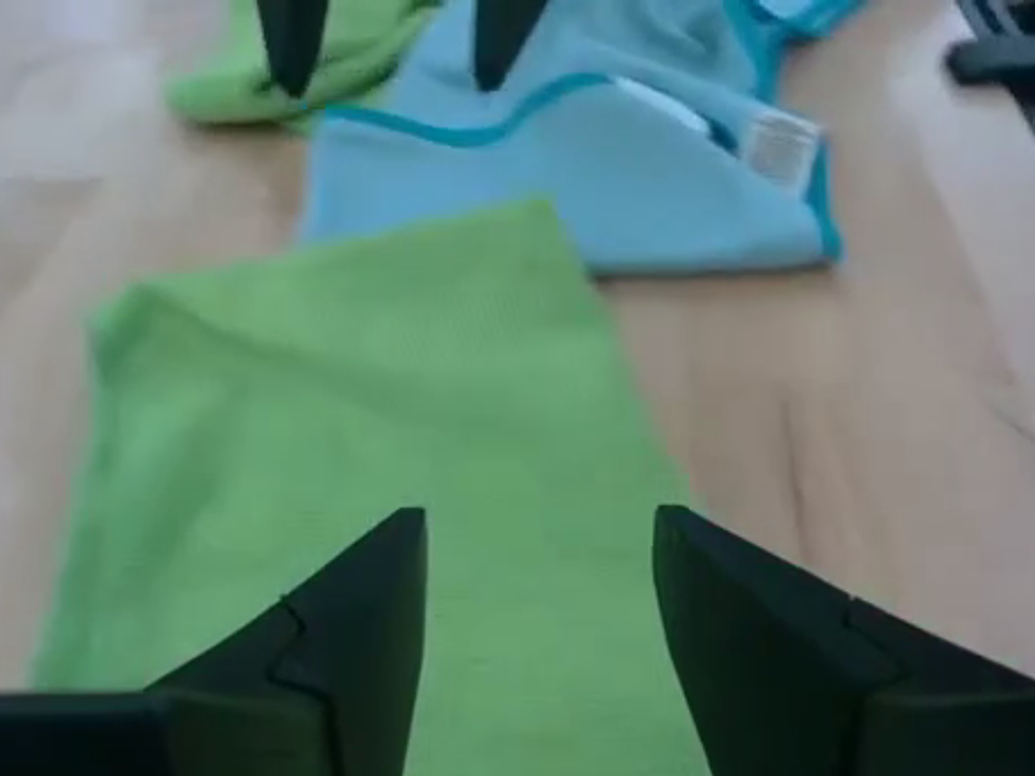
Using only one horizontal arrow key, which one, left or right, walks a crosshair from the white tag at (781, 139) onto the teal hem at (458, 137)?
left
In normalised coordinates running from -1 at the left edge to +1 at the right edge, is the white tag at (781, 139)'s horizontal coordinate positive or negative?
positive
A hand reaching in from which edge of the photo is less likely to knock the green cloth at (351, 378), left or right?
right
